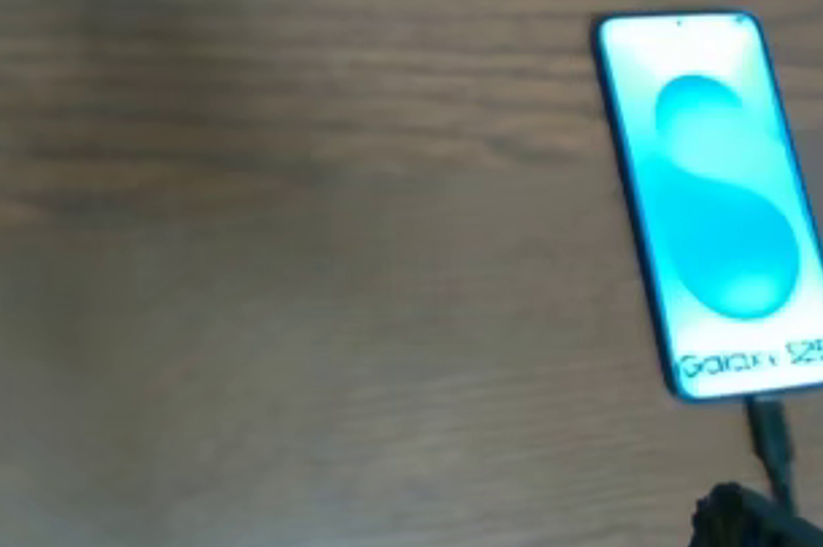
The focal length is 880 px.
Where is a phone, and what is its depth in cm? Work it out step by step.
Position in the image: (727, 241)
Endpoints: (673, 11), (764, 391)
Span in the image = √((764 - 673)² + (391 - 11)²) = 391 px
Actual span ≈ 15.7 cm
Depth = focal length × actual span / span in the image = 880 × 15.7 / 391 = 35.3 cm
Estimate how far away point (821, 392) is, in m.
0.337
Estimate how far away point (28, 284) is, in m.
0.298
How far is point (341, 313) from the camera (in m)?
0.314
